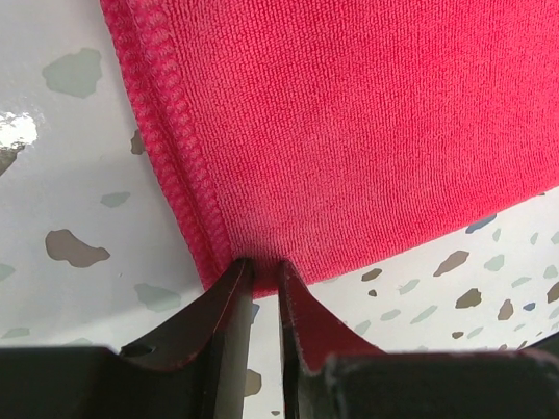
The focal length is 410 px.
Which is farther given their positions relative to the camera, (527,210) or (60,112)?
(527,210)

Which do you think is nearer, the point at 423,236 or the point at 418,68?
the point at 418,68

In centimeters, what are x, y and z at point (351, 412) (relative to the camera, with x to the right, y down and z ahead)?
(0.5, 1.5, 3.1)

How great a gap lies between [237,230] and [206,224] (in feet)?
0.037

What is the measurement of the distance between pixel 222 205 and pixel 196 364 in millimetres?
77

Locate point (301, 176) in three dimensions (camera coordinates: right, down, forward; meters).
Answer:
(0.007, -0.011, 0.137)

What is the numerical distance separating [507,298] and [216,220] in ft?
0.642

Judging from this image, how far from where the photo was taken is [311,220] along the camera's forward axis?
14.7 cm

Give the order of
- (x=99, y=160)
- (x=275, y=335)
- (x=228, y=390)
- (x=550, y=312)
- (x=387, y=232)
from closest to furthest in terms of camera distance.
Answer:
(x=228, y=390), (x=99, y=160), (x=387, y=232), (x=275, y=335), (x=550, y=312)

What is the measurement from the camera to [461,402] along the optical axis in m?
0.031

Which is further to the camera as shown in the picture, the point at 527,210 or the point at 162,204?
the point at 527,210

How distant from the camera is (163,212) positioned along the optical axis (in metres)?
0.134

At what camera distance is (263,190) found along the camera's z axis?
0.445 feet

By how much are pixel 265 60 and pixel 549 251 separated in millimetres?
206

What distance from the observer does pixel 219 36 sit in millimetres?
110

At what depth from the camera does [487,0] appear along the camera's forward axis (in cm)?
12.7

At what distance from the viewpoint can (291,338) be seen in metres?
0.080

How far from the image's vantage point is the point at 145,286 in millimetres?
146

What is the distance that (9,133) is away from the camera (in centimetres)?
10.7

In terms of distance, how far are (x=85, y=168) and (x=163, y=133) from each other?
0.025m

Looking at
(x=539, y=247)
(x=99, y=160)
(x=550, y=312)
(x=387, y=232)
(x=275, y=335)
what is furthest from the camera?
(x=550, y=312)

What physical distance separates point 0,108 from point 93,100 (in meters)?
0.022

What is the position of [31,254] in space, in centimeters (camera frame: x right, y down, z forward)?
(-7.6, 1.4, 12.5)
